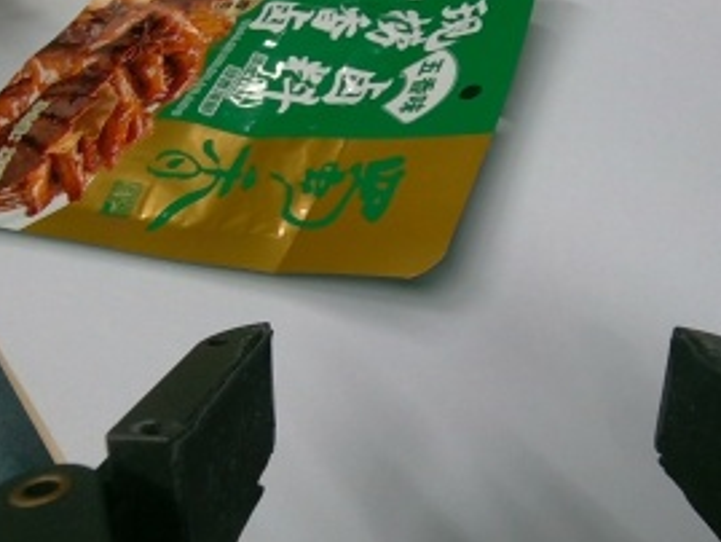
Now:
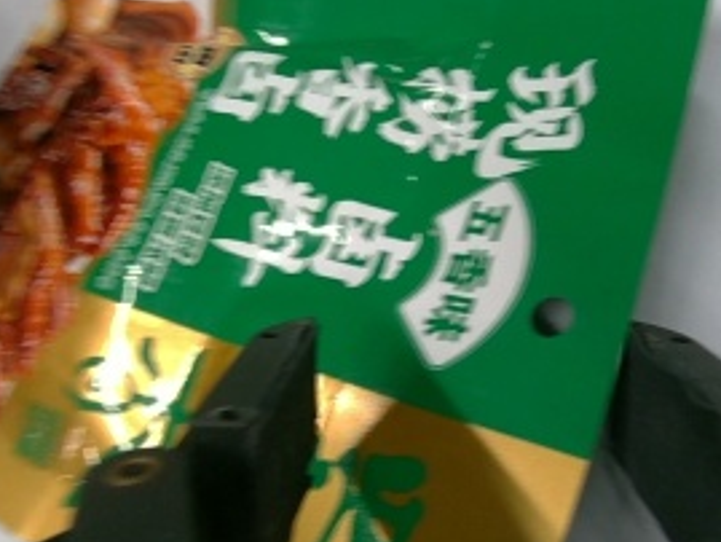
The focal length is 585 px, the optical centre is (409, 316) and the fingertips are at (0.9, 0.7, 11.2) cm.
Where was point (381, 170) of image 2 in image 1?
[367, 54]
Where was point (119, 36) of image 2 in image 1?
[167, 0]
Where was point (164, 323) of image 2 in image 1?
[220, 132]
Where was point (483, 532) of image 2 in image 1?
[439, 173]
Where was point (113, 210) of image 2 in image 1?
[177, 80]
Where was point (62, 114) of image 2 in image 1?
[130, 38]
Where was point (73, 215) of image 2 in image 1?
[146, 85]
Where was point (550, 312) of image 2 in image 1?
[470, 91]
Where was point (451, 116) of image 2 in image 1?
[407, 31]
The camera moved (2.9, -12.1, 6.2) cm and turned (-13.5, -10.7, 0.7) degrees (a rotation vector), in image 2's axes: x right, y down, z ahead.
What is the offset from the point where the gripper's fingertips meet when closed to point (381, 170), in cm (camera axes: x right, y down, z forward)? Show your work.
Same point in image 1: (367, 54)
Lens distortion: small
With the camera's turn undone = (367, 54) rotated by (13.5, 10.7, -0.7) degrees = (474, -137)
Parallax in y = -137 − 170 = -307 px
Pixels from centre = -137 − 316 = -453 px
Depth = (focal length × move down − pixels from centre × move ahead) ÷ parallax = (585 × (-12.1) − (-453) × 6.2) ÷ (-307) = (-7078.5 − (-2808.6)) ÷ (-307) = -4269.9 ÷ (-307) = 13.9 cm
Right of the camera = (x − centre x) × depth ÷ focal length = (381 − 409) × 13.9 ÷ 585 = -0.7 cm
Down from the camera = (y − centre y) × depth ÷ focal length = (170 − 316) × 13.9 ÷ 585 = -3.5 cm
From the fingertips = (right, down, depth) − fingertips = (-0.7, -3.5, 13.9) − (0.9, 0.7, 11.2) = (-1.6, -4.2, 2.7) cm
Would closing now pinch that exact spot? no
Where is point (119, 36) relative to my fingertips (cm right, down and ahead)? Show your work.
Same point in image 1: (167, 0)
Lens distortion: small
With the camera's turn undone = (167, 0) rotated by (13.5, 10.7, -0.7) degrees = (253, -176)
Parallax in y = -176 − 36 = -212 px
Pixels from centre = -176 − 316 = -492 px
Depth = (focal length × move down − pixels from centre × move ahead) ÷ parallax = (585 × (-12.1) − (-492) × 6.2) ÷ (-212) = (-7078.5 − (-3050.4)) ÷ (-212) = -4028.1 ÷ (-212) = 19.0 cm
Right of the camera = (x − centre x) × depth ÷ focal length = (119 − 409) × 19.0 ÷ 585 = -9.4 cm
Down from the camera = (y − centre y) × depth ÷ focal length = (36 − 316) × 19.0 ÷ 585 = -9.1 cm
From the fingertips = (right, down, depth) − fingertips = (-9.4, -9.1, 19.0) − (0.9, 0.7, 11.2) = (-10.3, -9.8, 7.8) cm
Would closing now pinch that exact spot? no
